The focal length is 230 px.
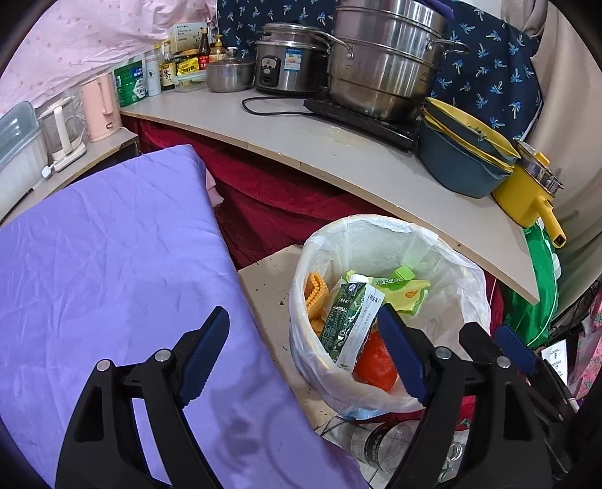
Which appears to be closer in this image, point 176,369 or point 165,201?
point 176,369

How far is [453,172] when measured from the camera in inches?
13.88

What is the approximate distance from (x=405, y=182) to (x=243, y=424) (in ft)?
1.344

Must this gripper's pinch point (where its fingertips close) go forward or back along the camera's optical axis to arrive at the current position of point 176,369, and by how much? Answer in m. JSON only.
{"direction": "back", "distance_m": 0.066}

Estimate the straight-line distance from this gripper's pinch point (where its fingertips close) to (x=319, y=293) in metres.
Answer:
0.140

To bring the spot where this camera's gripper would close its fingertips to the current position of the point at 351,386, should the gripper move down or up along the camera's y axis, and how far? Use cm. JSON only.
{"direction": "down", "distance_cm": 8.4}

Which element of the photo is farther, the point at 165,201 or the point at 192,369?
the point at 165,201

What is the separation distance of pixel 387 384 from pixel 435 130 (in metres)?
0.430

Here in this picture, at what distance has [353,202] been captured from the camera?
1.336 ft

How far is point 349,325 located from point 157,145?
2.355 feet

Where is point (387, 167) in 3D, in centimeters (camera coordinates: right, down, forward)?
(15.7, -14.0, 38.8)

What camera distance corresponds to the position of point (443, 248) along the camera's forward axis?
0.943 feet

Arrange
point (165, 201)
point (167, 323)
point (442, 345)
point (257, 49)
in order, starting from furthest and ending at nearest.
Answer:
point (257, 49) → point (165, 201) → point (442, 345) → point (167, 323)

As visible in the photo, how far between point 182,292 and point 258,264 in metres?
0.317

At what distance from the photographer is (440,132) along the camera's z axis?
33.1 cm

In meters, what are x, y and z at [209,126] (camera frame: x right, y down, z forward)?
(-0.203, -0.258, 0.433)

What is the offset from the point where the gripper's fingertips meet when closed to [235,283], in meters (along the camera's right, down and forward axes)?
(-0.076, 0.010, 0.125)

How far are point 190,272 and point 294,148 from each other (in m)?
0.273

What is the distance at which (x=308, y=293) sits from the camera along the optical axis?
0.912ft

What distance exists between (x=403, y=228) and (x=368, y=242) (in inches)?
2.16

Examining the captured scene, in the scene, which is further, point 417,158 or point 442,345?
point 417,158

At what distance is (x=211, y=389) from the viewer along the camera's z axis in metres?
0.169

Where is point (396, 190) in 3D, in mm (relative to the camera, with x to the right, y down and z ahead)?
(152, -87, 343)

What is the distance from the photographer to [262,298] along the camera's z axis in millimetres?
488

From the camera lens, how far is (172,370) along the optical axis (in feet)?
0.208

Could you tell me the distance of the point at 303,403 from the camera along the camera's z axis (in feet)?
1.153

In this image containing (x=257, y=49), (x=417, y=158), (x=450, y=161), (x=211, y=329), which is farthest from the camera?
(x=257, y=49)
